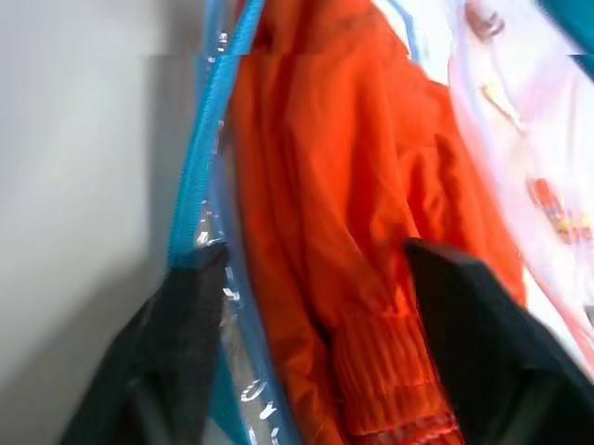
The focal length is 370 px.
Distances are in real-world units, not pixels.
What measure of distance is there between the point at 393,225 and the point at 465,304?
4.0 centimetres

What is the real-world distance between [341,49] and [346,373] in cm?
9.5

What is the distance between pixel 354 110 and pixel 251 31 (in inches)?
1.56

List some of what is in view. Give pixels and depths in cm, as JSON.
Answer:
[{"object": "orange cloth", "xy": [325, 186], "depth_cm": 10.4}]

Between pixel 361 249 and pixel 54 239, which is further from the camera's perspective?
pixel 361 249

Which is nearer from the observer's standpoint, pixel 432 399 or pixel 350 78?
pixel 432 399

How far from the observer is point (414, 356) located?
9.2 centimetres

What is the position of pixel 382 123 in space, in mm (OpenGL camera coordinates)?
(29, 31, -115)

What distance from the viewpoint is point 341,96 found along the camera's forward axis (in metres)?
0.110

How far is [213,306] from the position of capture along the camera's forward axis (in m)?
0.083

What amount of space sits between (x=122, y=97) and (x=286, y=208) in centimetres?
5.6

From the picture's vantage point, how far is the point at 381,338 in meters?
0.094

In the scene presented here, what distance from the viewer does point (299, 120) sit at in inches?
4.08

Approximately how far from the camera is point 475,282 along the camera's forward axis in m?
0.072

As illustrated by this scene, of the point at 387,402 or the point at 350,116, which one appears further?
the point at 350,116

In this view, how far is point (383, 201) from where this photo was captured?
10.9cm

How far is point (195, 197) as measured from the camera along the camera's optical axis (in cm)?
10.0

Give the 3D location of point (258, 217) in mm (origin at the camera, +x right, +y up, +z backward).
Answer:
(-9, 1, -106)
